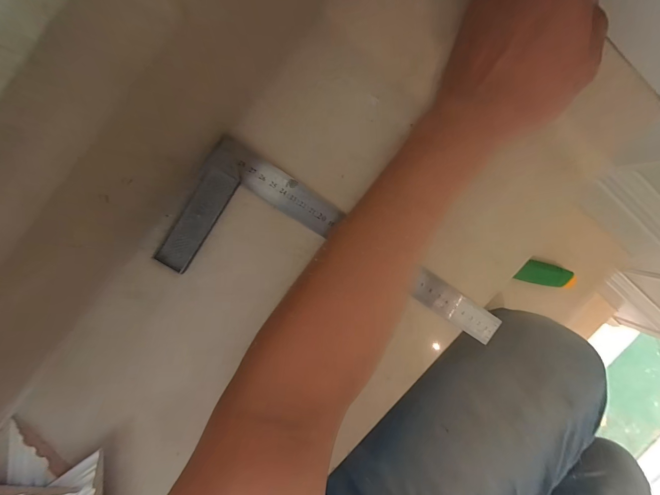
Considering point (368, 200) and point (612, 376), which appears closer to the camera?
point (368, 200)

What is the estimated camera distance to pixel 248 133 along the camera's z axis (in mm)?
224

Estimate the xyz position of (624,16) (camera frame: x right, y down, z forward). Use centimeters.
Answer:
(22.8, -17.9, 21.6)

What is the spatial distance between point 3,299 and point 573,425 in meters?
0.46

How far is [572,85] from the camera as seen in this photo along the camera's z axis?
0.577ft

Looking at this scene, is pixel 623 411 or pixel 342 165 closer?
pixel 342 165

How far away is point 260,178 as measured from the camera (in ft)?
0.77

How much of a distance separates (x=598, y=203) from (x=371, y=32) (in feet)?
1.33

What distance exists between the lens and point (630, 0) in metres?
0.21

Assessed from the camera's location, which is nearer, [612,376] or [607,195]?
[607,195]

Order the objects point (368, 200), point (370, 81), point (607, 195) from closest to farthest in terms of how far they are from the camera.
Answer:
point (368, 200) → point (370, 81) → point (607, 195)

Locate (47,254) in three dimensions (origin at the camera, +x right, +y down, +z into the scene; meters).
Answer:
(-0.184, 0.004, 0.181)

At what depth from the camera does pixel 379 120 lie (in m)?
0.24

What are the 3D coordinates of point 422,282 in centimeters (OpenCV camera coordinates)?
(8.5, 3.2, 25.8)

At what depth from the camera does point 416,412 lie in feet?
1.05

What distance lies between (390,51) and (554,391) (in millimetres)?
361

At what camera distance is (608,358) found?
0.83 metres

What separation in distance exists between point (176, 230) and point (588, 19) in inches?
12.05

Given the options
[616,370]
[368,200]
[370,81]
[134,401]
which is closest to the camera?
[368,200]

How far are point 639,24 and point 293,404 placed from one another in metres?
0.38

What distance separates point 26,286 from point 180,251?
9.1 centimetres

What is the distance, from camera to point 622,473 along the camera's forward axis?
450mm

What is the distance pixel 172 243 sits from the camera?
0.755 ft
